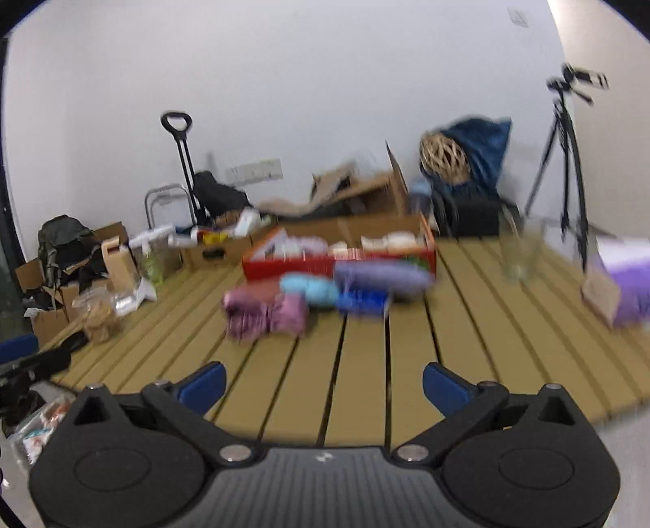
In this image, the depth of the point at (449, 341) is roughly three hundred forty-five millimetres.
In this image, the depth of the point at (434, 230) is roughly seven hundred three millimetres.
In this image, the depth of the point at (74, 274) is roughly nine hundred sixteen millimetres.
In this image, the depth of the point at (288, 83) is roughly one thousand eleven millimetres.
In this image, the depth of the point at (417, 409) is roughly two hundred sixty-three millimetres.
